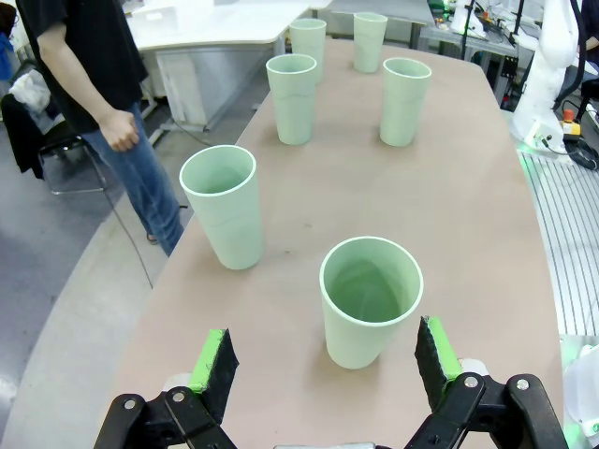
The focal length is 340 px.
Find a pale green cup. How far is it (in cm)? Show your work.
Pixel: (217, 178)
Edges: (194, 210), (258, 204)
Size in the image = sqrt((258 - 194)^2 + (210 - 204)^2) = 64 px
Physical size: about 7.5 cm
Depth = focal length * physical size / size in the image = 340 * 7.5 / 64 = 39.8 cm
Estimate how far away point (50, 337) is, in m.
1.324
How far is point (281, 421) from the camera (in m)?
0.342
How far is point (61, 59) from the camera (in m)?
0.578
